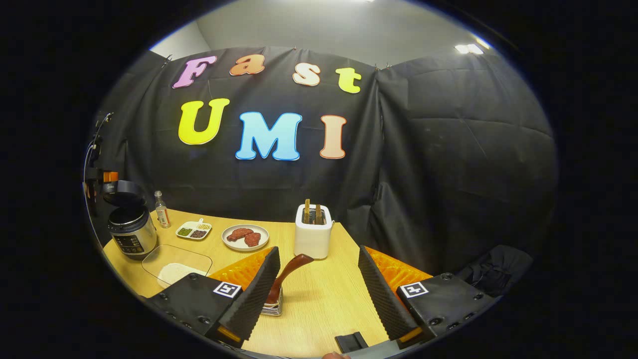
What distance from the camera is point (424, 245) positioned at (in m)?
0.669

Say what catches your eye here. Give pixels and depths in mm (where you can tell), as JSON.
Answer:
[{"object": "wooden table", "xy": [324, 304]}, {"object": "wooden spoon", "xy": [297, 263]}, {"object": "small clear glass dish", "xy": [272, 308]}, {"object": "white toaster", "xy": [313, 237], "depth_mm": 502}]

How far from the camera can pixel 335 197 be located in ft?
3.480

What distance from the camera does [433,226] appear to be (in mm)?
648

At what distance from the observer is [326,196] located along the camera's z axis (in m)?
1.035

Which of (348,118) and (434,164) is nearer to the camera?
(434,164)

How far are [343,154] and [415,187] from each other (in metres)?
0.514

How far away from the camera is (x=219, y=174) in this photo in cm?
79.0

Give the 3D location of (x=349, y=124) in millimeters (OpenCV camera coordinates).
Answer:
(208, -440, 1022)

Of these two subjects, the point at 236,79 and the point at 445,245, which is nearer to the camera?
the point at 445,245

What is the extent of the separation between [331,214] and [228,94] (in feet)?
3.657

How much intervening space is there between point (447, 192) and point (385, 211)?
16.45 inches

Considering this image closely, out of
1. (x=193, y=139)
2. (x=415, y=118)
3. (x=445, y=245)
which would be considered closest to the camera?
(x=445, y=245)

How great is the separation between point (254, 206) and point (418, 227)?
0.948 metres

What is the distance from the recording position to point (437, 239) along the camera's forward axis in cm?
60.6

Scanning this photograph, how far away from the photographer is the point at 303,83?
897 mm

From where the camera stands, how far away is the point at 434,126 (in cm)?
66.4

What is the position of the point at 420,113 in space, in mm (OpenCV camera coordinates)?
(604, -457, 738)
